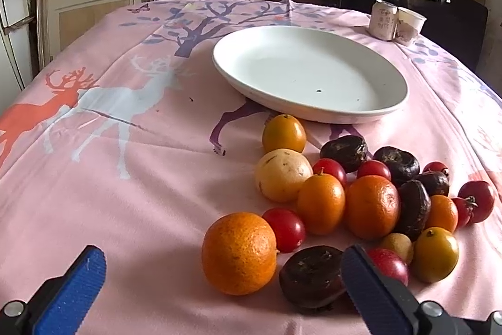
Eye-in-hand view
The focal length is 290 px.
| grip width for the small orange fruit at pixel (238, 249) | 4 cm |
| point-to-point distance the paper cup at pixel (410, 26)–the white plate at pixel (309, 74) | 40 cm |
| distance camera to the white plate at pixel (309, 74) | 36 cm |
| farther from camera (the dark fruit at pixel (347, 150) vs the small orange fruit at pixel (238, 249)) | The dark fruit |
